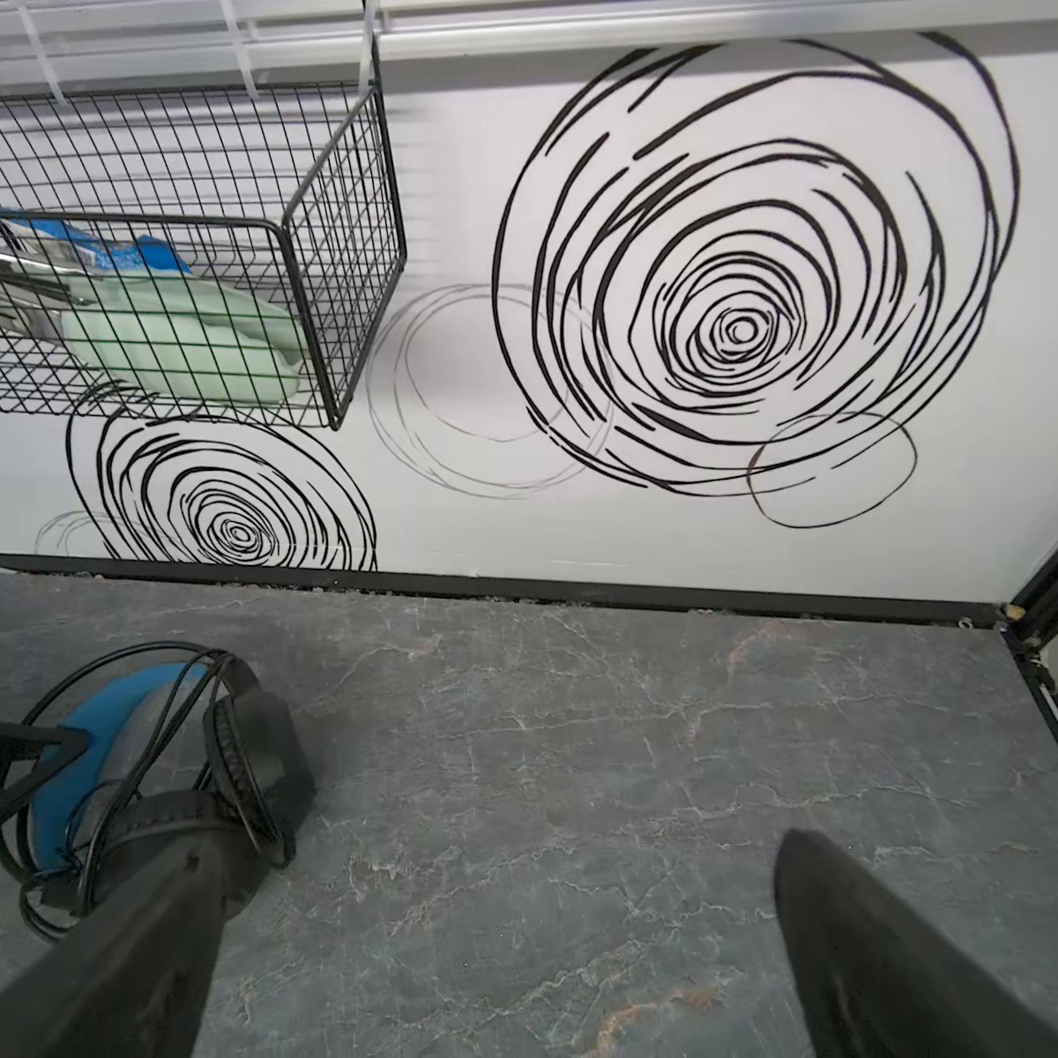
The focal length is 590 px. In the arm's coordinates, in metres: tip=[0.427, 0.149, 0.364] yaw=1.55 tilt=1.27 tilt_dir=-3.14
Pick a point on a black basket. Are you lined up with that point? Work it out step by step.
Black basket: at (261, 185)
Going straight down, the gripper lands: below the picture
Offset right in the picture ≈ -0.134 m
Offset up in the picture ≈ 0.349 m
Picture right, in the arm's axes = (cos(yaw), sin(yaw)) = (cos(1.55), sin(1.55)) = (0.021, 1.000)
Picture up, in the arm's axes = (-sin(yaw), cos(yaw)) = (-1.000, 0.021)
Move = offset right × picture right + offset up × picture up = -0.134 × (0.021, 1.000) + 0.349 × (-1.000, 0.021) = (-0.352, -0.127) m
Goal = tip + move = (0.427, 0.149) + (-0.352, -0.127) = (0.075, 0.022) m
Length of the move = √((-0.352)² + (-0.127)²) = 0.374 m
Lined up (within 0.02 m)? 0.374 ≥ 0.02, so no
